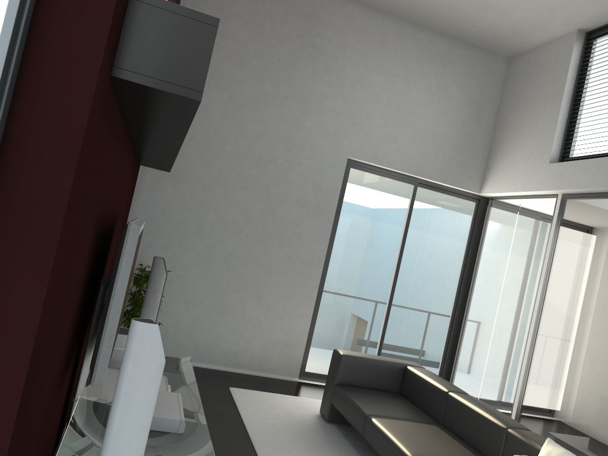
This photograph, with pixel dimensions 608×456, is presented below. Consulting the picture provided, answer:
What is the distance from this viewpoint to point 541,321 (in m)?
5.46

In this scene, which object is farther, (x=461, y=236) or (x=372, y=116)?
(x=461, y=236)

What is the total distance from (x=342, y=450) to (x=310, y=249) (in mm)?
2438

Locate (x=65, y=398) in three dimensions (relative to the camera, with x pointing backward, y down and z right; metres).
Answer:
(-3.01, 0.97, -1.36)

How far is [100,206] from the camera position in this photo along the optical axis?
2.41m

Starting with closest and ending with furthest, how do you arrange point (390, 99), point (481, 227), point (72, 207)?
point (72, 207)
point (390, 99)
point (481, 227)

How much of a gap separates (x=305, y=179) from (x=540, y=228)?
2666 millimetres

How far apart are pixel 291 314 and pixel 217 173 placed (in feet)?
6.02

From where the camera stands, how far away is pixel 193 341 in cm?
581

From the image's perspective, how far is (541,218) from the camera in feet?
19.1

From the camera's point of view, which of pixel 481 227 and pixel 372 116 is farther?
pixel 481 227

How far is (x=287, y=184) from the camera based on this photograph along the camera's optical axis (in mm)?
6042

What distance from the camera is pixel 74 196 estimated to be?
62.7 inches

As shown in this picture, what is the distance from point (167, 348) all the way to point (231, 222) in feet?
5.04

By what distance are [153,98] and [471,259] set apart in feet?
18.6

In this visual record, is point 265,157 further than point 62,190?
Yes

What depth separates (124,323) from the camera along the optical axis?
5.03 m

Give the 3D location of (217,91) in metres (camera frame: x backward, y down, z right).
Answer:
(-5.79, -1.50, -0.96)

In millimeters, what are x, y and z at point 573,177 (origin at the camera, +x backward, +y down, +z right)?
(-5271, -508, 2702)

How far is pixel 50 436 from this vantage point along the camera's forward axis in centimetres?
262

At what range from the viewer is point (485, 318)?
20.8 feet

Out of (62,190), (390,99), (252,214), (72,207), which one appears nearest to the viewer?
(62,190)

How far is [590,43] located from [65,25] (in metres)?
5.81
